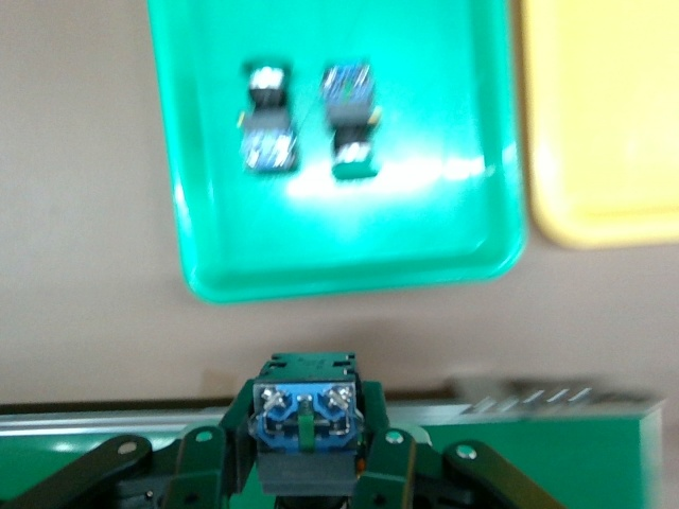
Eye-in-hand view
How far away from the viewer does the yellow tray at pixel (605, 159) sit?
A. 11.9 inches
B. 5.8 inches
A
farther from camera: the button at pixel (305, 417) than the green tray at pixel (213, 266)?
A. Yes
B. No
B
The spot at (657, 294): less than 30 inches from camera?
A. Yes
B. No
A
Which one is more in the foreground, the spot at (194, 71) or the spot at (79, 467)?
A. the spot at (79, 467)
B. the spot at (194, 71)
A
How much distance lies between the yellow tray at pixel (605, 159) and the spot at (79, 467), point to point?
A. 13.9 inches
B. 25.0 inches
A
